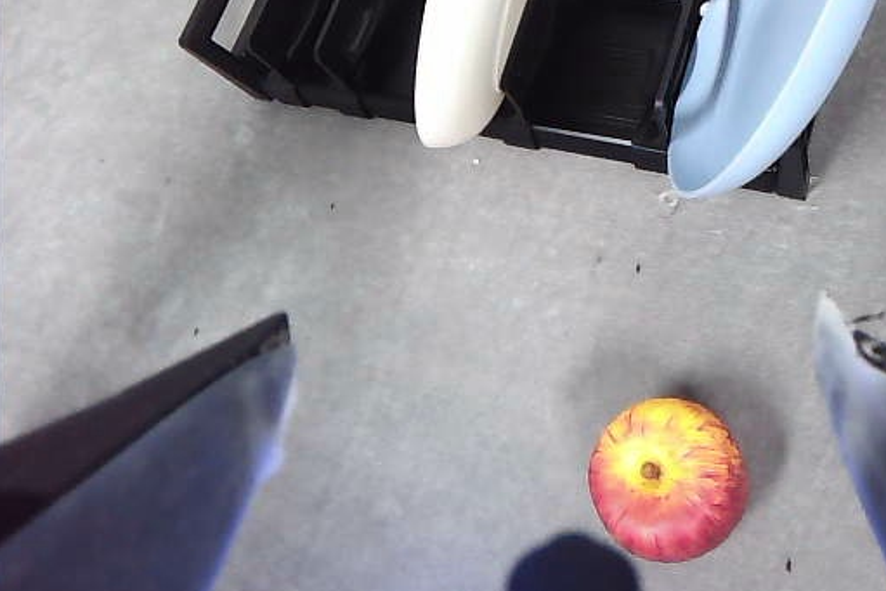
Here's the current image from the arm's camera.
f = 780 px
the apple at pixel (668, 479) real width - 2.7in.
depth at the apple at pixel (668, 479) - 13.6in.
